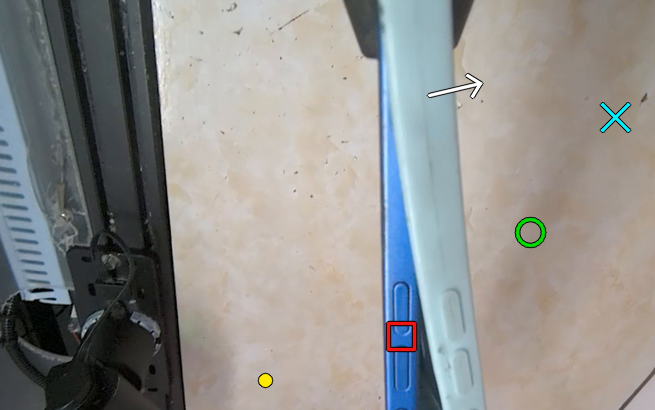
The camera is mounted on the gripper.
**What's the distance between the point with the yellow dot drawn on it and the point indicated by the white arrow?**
41.6 cm

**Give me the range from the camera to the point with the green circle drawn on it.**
43.9 cm

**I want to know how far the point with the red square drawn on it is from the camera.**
8.9 cm

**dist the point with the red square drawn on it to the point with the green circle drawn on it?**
40.7 cm

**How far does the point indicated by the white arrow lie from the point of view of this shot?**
36.3 cm

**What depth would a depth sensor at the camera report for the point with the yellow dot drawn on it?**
55.1 cm

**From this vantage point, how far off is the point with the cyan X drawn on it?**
37.5 cm

